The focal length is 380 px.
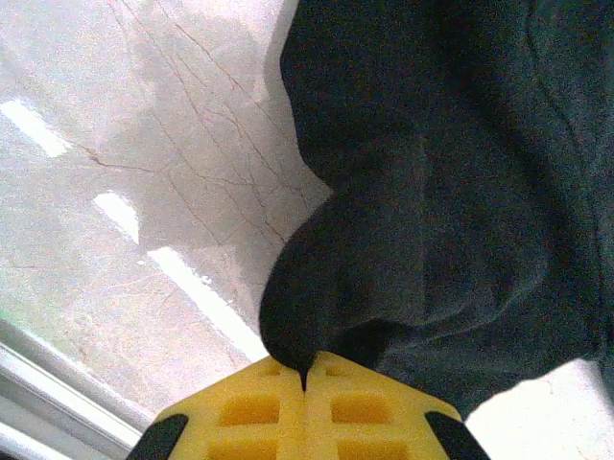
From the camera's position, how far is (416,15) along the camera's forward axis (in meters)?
0.112

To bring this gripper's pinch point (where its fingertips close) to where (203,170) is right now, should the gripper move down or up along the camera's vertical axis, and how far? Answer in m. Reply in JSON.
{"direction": "up", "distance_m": 0.054}

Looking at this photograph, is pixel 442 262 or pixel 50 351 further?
pixel 442 262

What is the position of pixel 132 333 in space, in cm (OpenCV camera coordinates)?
(-5.9, 3.5, 13.0)

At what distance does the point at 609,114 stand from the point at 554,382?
0.458ft

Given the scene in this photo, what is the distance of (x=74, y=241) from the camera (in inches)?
4.48

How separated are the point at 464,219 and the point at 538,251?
0.042 metres

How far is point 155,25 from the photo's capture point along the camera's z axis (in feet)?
0.320

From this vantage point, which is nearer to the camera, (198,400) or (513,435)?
(198,400)

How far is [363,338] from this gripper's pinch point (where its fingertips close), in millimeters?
53

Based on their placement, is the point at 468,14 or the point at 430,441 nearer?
the point at 430,441

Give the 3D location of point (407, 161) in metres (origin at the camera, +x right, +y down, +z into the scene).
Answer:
(0.034, -0.023, 0.122)

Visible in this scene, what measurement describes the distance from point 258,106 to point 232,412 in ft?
0.269

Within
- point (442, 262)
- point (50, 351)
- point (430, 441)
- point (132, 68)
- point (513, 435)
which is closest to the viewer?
point (430, 441)

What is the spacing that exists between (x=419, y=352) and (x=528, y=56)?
120mm

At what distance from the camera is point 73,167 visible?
0.347ft

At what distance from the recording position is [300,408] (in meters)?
0.064

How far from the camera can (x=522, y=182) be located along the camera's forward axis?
14.7 centimetres

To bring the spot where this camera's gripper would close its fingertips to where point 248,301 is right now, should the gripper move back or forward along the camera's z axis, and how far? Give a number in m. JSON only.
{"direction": "forward", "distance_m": 0.044}

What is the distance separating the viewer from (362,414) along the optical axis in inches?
2.82

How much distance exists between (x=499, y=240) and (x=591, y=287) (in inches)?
2.47

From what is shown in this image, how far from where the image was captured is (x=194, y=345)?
138 millimetres

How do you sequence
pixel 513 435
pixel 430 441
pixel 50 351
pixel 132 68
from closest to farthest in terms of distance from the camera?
pixel 430 441
pixel 132 68
pixel 50 351
pixel 513 435

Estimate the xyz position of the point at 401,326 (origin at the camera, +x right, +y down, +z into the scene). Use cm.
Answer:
(3.9, 3.7, 14.6)

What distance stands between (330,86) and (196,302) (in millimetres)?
84

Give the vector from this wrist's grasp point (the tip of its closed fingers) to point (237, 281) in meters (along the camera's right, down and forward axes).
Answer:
(-0.023, -0.018, 0.039)

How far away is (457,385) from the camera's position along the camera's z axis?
0.181 m
